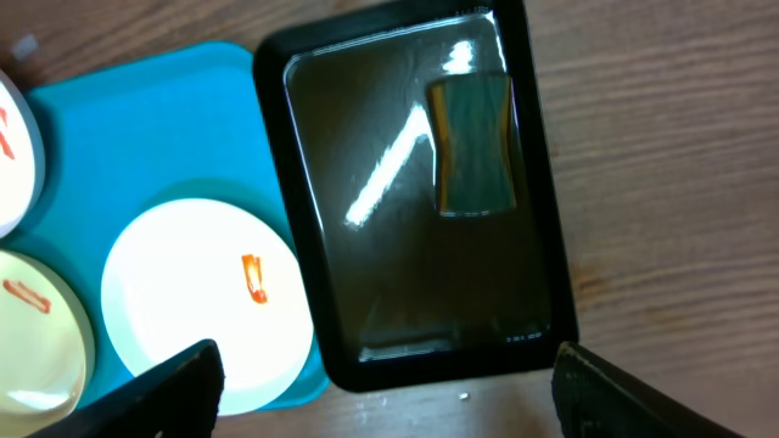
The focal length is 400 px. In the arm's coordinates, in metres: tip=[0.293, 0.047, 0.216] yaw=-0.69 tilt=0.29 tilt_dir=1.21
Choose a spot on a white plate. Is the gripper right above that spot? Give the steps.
White plate: at (177, 297)
Going straight down, the gripper lands at: (414, 219)
Offset right in the picture ≈ -0.207 m
Offset up in the picture ≈ -0.074 m
Picture right, in the arm's axes = (cos(yaw), sin(yaw)) = (cos(-0.69), sin(-0.69)) = (0.771, -0.637)
Picture up, in the arm's axes = (-sin(yaw), cos(yaw)) = (0.637, 0.771)
Move = offset right × picture right + offset up × picture up = -0.207 × (0.771, -0.637) + (-0.074) × (0.637, 0.771) = (-0.207, 0.075) m
Goal = tip + move = (0.293, 0.047) + (-0.207, 0.075) = (0.086, 0.122) m
Distance to move = √((-0.207)² + 0.075²) = 0.220 m
Lined up (within 0.02 m)? 0.220 ≥ 0.02, so no
